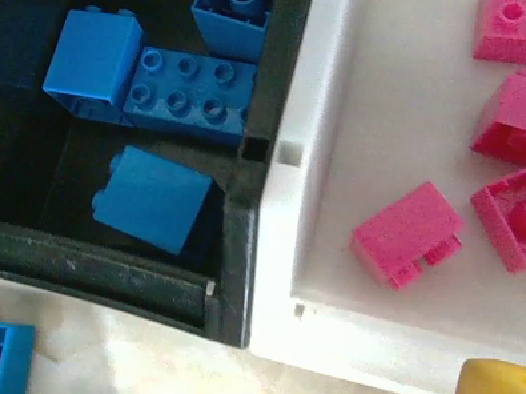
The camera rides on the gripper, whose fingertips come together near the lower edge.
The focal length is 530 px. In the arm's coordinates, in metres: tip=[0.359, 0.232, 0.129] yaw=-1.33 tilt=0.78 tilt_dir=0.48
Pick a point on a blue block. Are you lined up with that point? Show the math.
Blue block: pixel (233, 4)
Going straight down, the gripper lands at: (287, 368)
Gap right in the image ≈ -0.009 m
Gap up in the image ≈ 0.134 m
Image right, in the arm's axes = (cos(yaw), sin(yaw)) = (cos(-1.33), sin(-1.33)) = (0.238, -0.971)
Image up, in the arm's axes = (-sin(yaw), cos(yaw)) = (0.971, 0.238)
Move = gap right * image right + gap up * image up = -0.009 * (0.238, -0.971) + 0.134 * (0.971, 0.238) = (0.128, 0.041) m
Goal = tip + move = (0.359, 0.232) + (0.128, 0.041) = (0.487, 0.273) m
Distance to move = sqrt(0.128^2 + 0.041^2) = 0.134 m
Lined up (within 0.02 m)? 0.134 >= 0.02, so no
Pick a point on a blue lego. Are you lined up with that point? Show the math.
Blue lego: pixel (185, 93)
Going straight down, the gripper lands at: (287, 368)
Gap right in the image ≈ -0.035 m
Gap up in the image ≈ 0.109 m
Image right, in the arm's axes = (cos(yaw), sin(yaw)) = (cos(-1.33), sin(-1.33)) = (0.238, -0.971)
Image up, in the arm's axes = (-sin(yaw), cos(yaw)) = (0.971, 0.238)
Move = gap right * image right + gap up * image up = -0.035 * (0.238, -0.971) + 0.109 * (0.971, 0.238) = (0.098, 0.060) m
Goal = tip + move = (0.359, 0.232) + (0.098, 0.060) = (0.457, 0.292) m
Distance to move = sqrt(0.098^2 + 0.060^2) = 0.115 m
Lined up (within 0.02 m)? 0.115 >= 0.02, so no
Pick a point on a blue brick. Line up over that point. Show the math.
Blue brick: pixel (97, 51)
Going straight down, the gripper lands at: (287, 368)
Gap right in the image ≈ -0.069 m
Gap up in the image ≈ 0.126 m
Image right, in the arm's axes = (cos(yaw), sin(yaw)) = (cos(-1.33), sin(-1.33)) = (0.238, -0.971)
Image up, in the arm's axes = (-sin(yaw), cos(yaw)) = (0.971, 0.238)
Move = gap right * image right + gap up * image up = -0.069 * (0.238, -0.971) + 0.126 * (0.971, 0.238) = (0.106, 0.097) m
Goal = tip + move = (0.359, 0.232) + (0.106, 0.097) = (0.465, 0.329) m
Distance to move = sqrt(0.106^2 + 0.097^2) = 0.144 m
Already lined up (within 0.02 m)? 0.144 >= 0.02, so no
